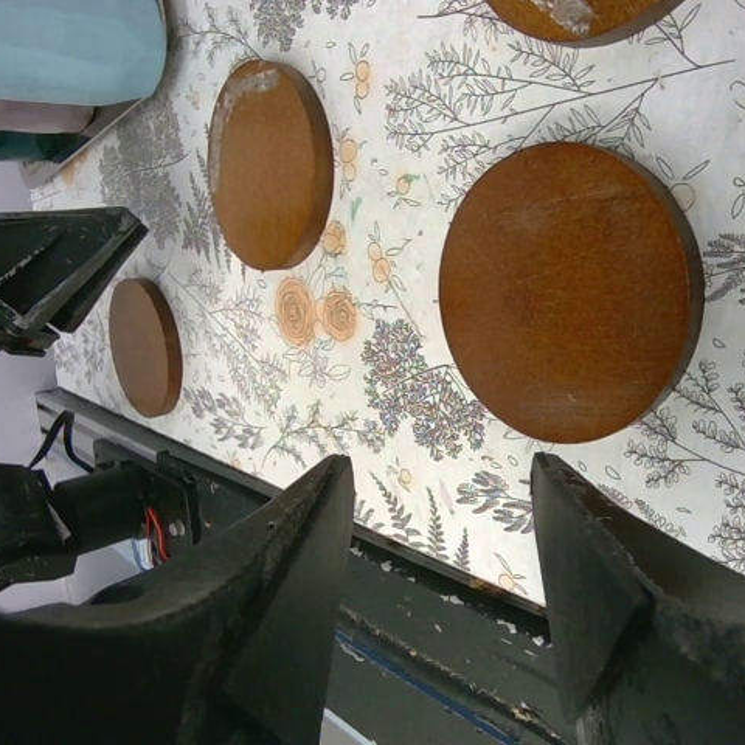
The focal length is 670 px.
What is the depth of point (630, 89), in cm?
22.2
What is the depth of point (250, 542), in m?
0.092
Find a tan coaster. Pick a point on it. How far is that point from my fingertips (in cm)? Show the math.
Where the fingertips would meet: pixel (442, 463), depth ≈ 14.9 cm
Tan coaster: pixel (568, 286), depth ≈ 23.8 cm
Ahead = object depth - fingertip depth = 23.8 - 14.9 = 8.9 cm
Right of the fingertips ≈ 4.4 cm
Down from the fingertips ≈ -5.2 cm
Straight-line distance = √(ahead² + right² + down²) = √(8.9² + 4.4² + (-5.2)²) = 11.2 cm
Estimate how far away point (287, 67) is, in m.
0.338
